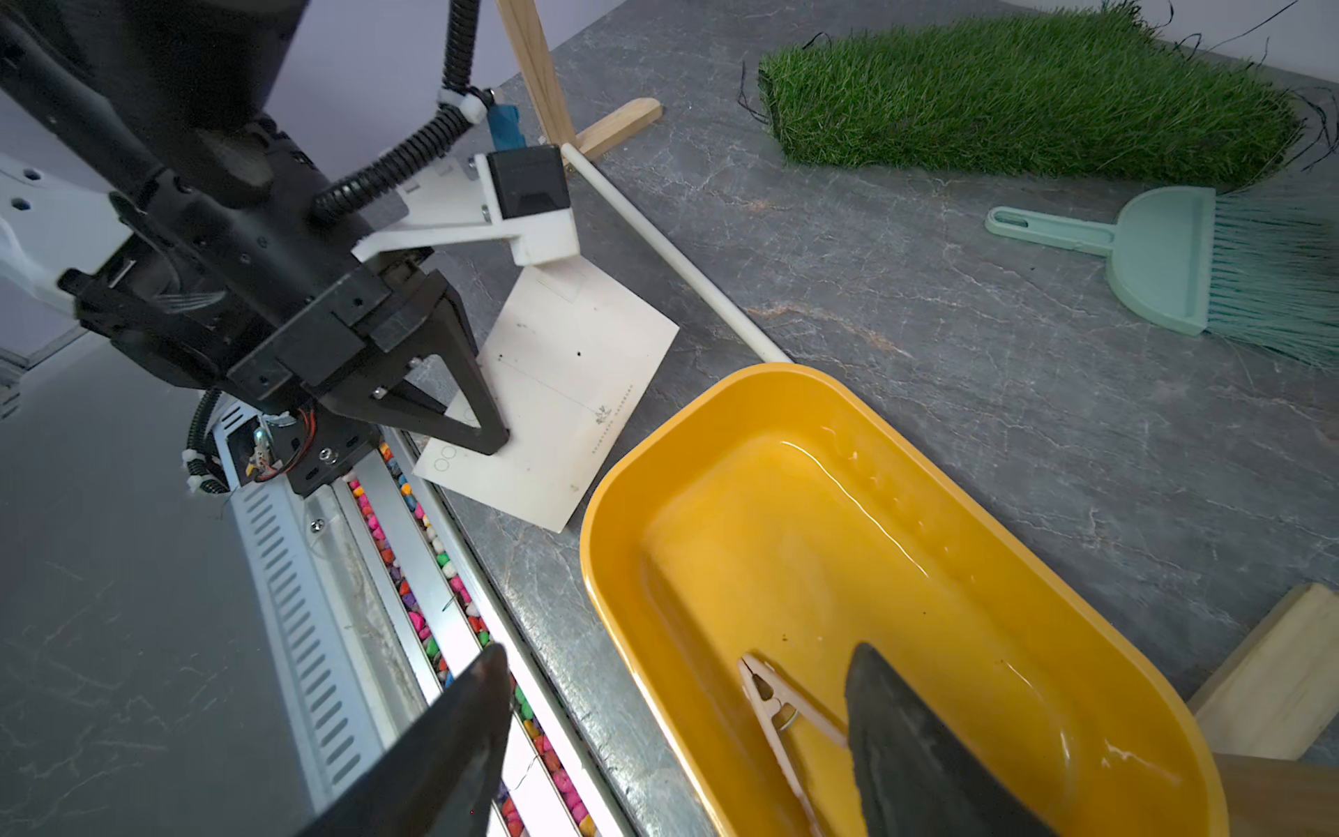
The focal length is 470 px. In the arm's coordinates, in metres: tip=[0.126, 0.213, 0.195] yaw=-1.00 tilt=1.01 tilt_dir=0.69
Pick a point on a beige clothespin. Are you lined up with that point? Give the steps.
Beige clothespin: pixel (771, 713)
Where the gripper would land, going straight down: (736, 696)
Gap right in the image ~ 0.018 m
Gap up in the image ~ -0.007 m
Image right, in the arm's axes = (cos(yaw), sin(yaw)) = (cos(-1.00), sin(-1.00)) = (0.540, -0.841)
Image up, in the arm's axes = (-sin(yaw), cos(yaw)) = (0.841, 0.540)
Move = gap right * image right + gap up * image up = 0.018 * (0.540, -0.841) + (-0.007) * (0.841, 0.540) = (0.004, -0.019) m
Goal = tip + move = (0.126, 0.213) + (0.004, -0.019) = (0.130, 0.194) m
Length of the move = sqrt(0.004**2 + (-0.019)**2) = 0.019 m
Lined up (within 0.02 m)? 0.019 < 0.02, so yes
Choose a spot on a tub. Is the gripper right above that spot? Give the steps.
Tub: pixel (602, 566)
Where the gripper would land, going straight down: (736, 696)
Gap right in the image ~ -0.062 m
Gap up in the image ~ 0.053 m
Image right, in the arm's axes = (cos(yaw), sin(yaw)) = (cos(-1.00), sin(-1.00)) = (0.540, -0.841)
Image up, in the arm's axes = (-sin(yaw), cos(yaw)) = (0.841, 0.540)
Move = gap right * image right + gap up * image up = -0.062 * (0.540, -0.841) + 0.053 * (0.841, 0.540) = (0.011, 0.081) m
Goal = tip + move = (0.126, 0.213) + (0.011, 0.081) = (0.137, 0.294) m
Length of the move = sqrt(0.011**2 + 0.081**2) = 0.082 m
Lined up (within 0.02 m)? 0.082 >= 0.02, so no
